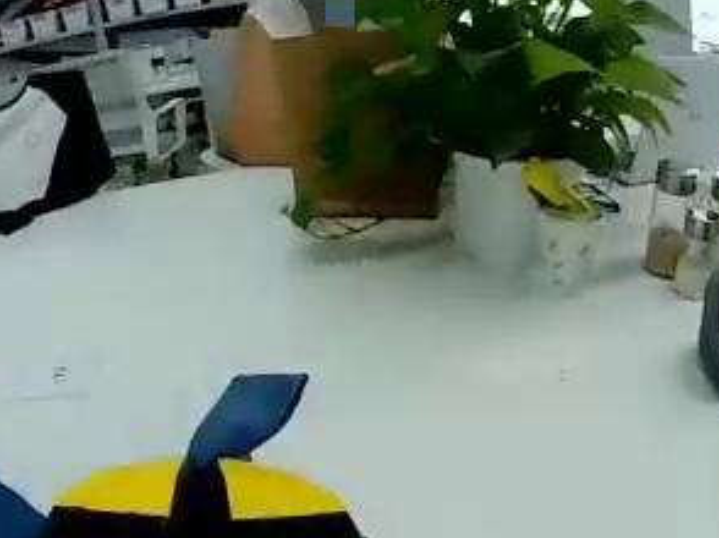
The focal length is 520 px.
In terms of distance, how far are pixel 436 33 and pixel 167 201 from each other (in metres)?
0.554

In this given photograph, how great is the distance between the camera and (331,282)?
567mm

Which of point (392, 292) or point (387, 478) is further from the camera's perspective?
point (392, 292)

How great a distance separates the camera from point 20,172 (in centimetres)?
86.3

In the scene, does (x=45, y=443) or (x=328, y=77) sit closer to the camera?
(x=45, y=443)

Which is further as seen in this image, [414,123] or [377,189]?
[377,189]

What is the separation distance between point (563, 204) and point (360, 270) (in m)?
0.237

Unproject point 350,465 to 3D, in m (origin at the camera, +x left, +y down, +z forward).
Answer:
(0.000, 0.135, 0.340)

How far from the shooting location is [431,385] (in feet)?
1.359

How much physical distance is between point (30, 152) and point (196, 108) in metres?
1.957

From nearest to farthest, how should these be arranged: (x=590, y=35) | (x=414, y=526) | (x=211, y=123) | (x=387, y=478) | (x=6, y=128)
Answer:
1. (x=414, y=526)
2. (x=387, y=478)
3. (x=590, y=35)
4. (x=6, y=128)
5. (x=211, y=123)

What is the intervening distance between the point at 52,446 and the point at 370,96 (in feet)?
1.435

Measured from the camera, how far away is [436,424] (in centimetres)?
37.4

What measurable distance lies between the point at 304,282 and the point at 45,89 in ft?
2.480

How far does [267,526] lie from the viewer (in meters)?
0.082

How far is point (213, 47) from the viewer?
136.8 cm

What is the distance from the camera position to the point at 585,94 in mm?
439

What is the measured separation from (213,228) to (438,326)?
382 mm

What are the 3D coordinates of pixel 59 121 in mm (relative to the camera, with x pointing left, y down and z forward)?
(591, -300, 879)

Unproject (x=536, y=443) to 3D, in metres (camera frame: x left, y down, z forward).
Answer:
(-0.136, 0.125, 0.348)

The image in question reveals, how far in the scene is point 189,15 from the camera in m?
4.175

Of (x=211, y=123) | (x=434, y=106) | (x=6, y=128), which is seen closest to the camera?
(x=434, y=106)

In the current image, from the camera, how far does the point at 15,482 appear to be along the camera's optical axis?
0.298 metres
